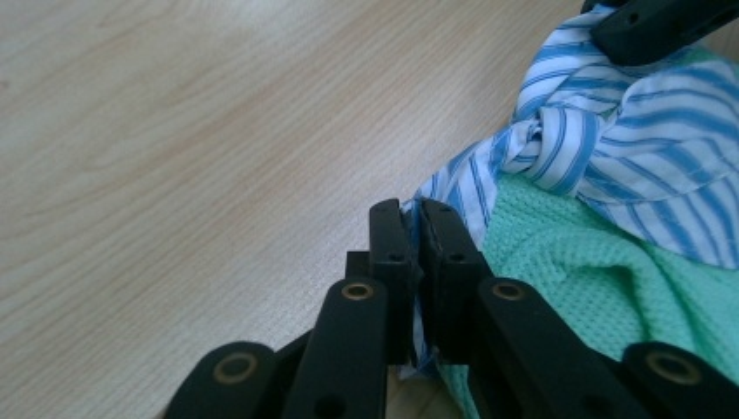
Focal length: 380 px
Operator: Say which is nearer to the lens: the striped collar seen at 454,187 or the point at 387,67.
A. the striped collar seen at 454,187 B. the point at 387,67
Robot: A. the striped collar seen at 454,187
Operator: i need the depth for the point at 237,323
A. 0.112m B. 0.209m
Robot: A. 0.112m
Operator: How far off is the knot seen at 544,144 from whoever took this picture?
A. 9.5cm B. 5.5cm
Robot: A. 9.5cm
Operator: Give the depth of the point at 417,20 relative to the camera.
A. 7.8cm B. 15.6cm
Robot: B. 15.6cm
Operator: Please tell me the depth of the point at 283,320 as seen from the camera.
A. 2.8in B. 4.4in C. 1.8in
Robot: B. 4.4in
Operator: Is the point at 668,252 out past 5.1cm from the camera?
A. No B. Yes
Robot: B. Yes
